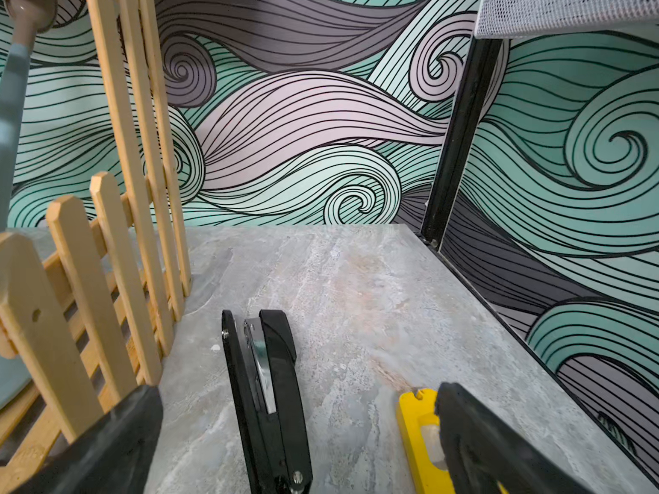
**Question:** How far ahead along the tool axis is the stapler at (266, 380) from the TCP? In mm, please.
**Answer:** approx. 88 millimetres

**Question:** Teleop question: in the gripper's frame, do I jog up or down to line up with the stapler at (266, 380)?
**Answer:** down

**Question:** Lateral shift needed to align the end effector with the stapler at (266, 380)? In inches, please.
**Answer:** 0.8 inches to the left

